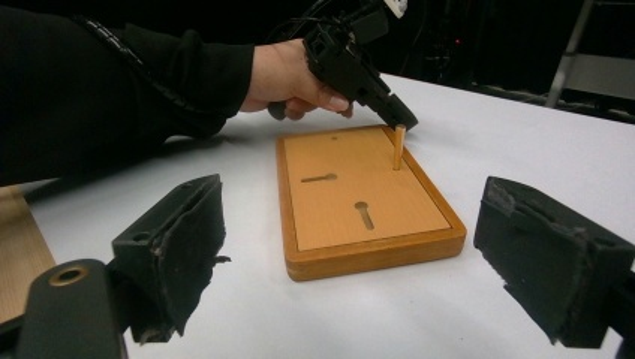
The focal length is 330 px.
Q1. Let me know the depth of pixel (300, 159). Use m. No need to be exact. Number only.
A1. 0.30

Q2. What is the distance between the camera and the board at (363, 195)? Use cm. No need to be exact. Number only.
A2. 25

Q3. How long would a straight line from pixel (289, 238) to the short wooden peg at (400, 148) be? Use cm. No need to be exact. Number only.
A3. 13

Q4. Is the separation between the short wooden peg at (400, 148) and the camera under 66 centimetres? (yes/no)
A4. Yes.

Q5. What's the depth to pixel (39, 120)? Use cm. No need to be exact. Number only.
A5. 24

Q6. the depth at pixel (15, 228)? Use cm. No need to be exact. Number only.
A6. 27

